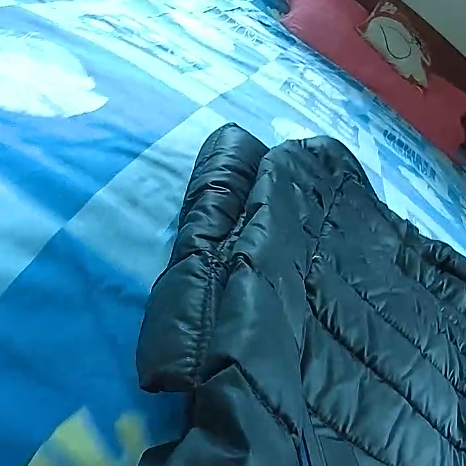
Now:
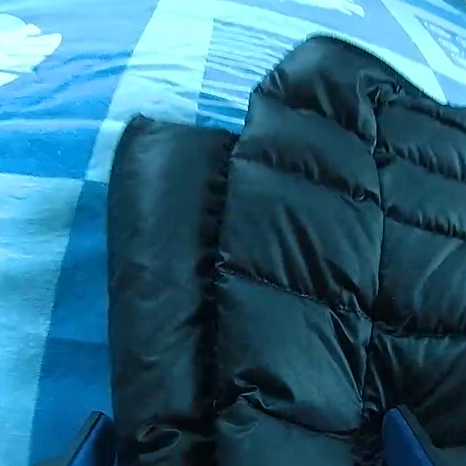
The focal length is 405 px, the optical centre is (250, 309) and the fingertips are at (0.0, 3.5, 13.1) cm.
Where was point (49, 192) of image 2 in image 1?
[33, 221]
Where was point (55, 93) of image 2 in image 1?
[76, 145]
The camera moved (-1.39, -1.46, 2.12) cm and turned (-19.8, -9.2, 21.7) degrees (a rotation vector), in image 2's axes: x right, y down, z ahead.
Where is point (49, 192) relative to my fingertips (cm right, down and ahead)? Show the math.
In image 1: (33, 221)
Lens distortion: too large to triangulate
Depth ~ 14.1 cm
Right of the camera ~ -7.9 cm
Down from the camera ~ -4.7 cm
Offset = (right, down, depth) - fingertips = (-7.9, -4.7, 14.1) - (0.0, 3.5, 13.1) = (-7.9, -8.2, 1.0) cm
Between the fingers? no
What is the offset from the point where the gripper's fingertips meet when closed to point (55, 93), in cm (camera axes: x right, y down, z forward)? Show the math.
In image 1: (76, 145)
Lens distortion: too large to triangulate
Depth ~ 16.4 cm
Right of the camera ~ -9.7 cm
Down from the camera ~ -10.9 cm
Offset = (right, down, depth) - fingertips = (-9.7, -10.9, 16.4) - (0.0, 3.5, 13.1) = (-9.7, -14.4, 3.3) cm
Between the fingers? no
